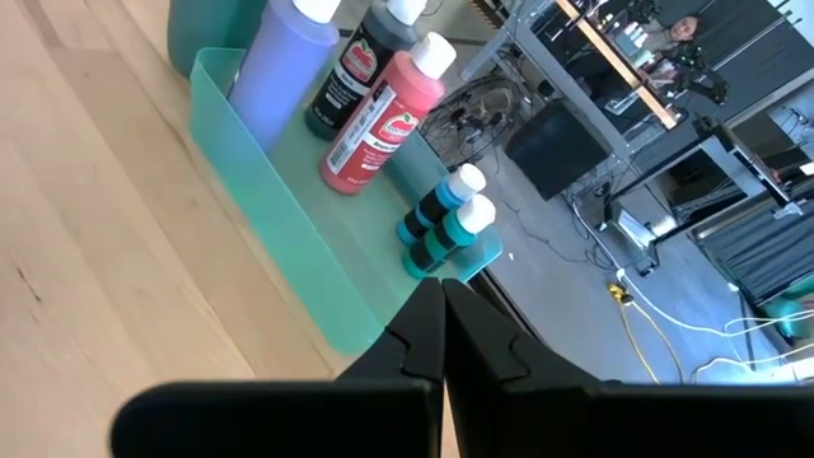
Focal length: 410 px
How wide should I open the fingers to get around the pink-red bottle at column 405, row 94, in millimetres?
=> 47
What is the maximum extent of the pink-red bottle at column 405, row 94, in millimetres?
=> 163
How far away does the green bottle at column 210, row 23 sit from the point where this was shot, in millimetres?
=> 317
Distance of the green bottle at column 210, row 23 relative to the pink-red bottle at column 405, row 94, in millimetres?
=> 161
